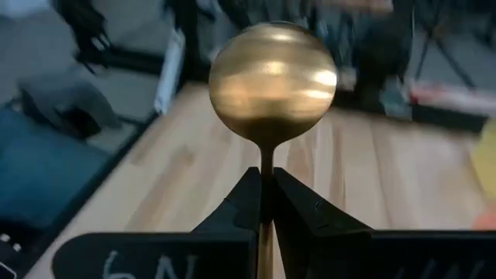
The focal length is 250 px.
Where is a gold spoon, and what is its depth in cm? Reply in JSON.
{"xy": [273, 78], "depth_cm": 8.0}
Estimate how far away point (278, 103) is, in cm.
8.1
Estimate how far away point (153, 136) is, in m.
0.407
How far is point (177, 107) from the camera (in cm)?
47.0
